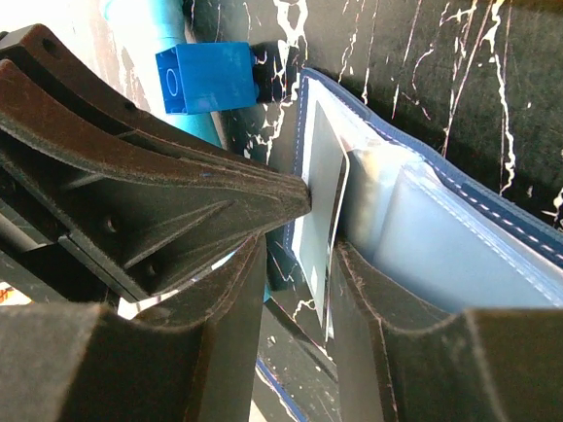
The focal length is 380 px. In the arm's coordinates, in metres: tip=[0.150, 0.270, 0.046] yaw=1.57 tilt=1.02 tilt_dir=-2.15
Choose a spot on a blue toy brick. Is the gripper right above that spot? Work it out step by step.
Blue toy brick: at (205, 77)
Where the gripper would land: (324, 233)
Gap right in the image ≈ -0.071 m
Gap up in the image ≈ 0.057 m
Image right, in the arm's axes = (cos(yaw), sin(yaw)) = (cos(1.57), sin(1.57)) = (0.001, 1.000)
Image up, in the arm's axes = (-sin(yaw), cos(yaw)) = (-1.000, 0.001)
Move = gap right × image right + gap up × image up = -0.071 × (0.001, 1.000) + 0.057 × (-1.000, 0.001) = (-0.057, -0.071) m
Goal = tip + move = (0.150, 0.270) + (-0.057, -0.071) = (0.093, 0.199) m
Length of the move = √((-0.057)² + (-0.071)²) = 0.091 m
Lined up (within 0.02 m)? 0.091 ≥ 0.02, so no
